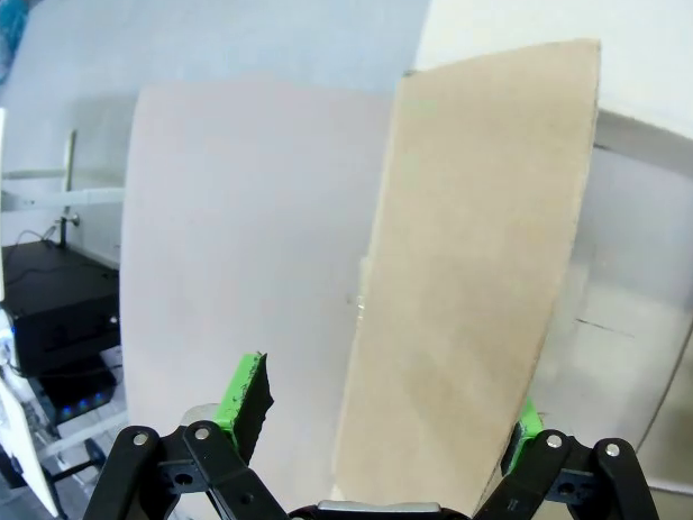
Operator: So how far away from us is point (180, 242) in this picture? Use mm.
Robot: 399 mm.
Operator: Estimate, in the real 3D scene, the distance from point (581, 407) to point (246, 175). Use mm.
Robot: 344 mm.
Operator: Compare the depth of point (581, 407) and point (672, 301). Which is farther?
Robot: Point (581, 407).
